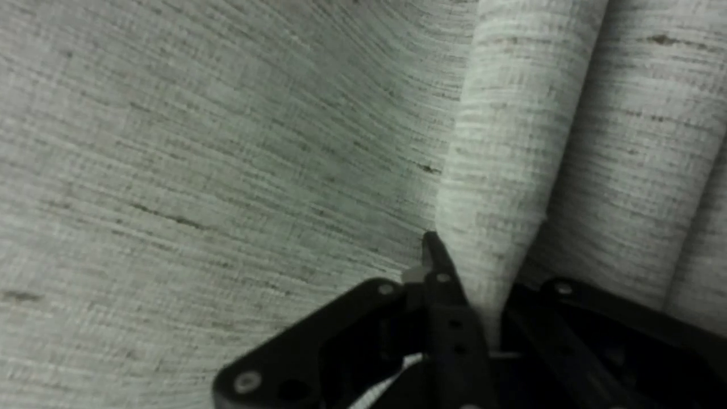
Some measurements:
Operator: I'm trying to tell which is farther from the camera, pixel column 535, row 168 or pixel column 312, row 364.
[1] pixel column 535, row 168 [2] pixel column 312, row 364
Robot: 1
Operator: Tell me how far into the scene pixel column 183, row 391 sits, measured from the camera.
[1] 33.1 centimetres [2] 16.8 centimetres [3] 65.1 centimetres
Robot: 2
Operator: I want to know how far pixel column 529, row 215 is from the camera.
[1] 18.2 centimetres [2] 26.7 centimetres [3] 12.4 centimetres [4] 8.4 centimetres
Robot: 3
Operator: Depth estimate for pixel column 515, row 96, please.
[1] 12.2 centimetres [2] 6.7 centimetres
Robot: 1
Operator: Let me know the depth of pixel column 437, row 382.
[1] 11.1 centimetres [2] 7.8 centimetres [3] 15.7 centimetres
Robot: 2
